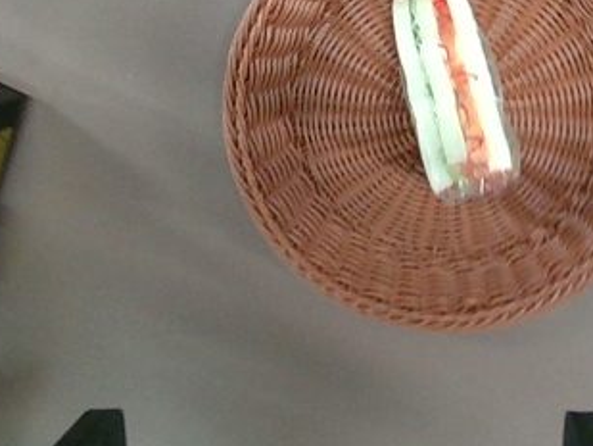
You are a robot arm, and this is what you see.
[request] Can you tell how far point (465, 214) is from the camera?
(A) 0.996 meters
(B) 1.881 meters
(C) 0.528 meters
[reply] C
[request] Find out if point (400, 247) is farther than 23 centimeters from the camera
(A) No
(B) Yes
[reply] B
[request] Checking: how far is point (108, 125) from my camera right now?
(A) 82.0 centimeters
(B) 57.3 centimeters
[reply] B
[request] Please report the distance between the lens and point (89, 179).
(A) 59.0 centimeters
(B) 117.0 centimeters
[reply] A
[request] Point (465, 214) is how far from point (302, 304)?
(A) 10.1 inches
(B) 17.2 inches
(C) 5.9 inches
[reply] C
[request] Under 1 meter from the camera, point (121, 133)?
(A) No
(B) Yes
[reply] B
